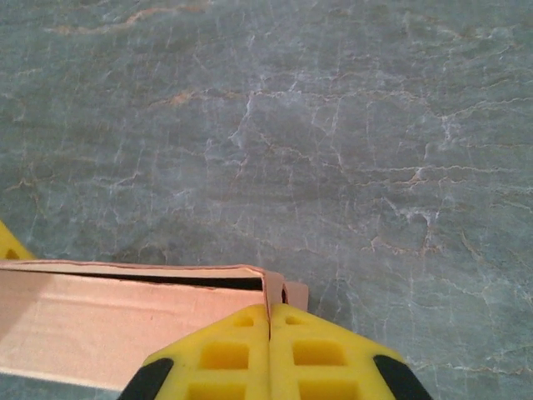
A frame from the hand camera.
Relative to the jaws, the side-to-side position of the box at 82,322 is 7.0 centimetres left.
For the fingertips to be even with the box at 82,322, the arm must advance 1.9 centimetres.
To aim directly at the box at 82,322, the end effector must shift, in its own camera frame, down.
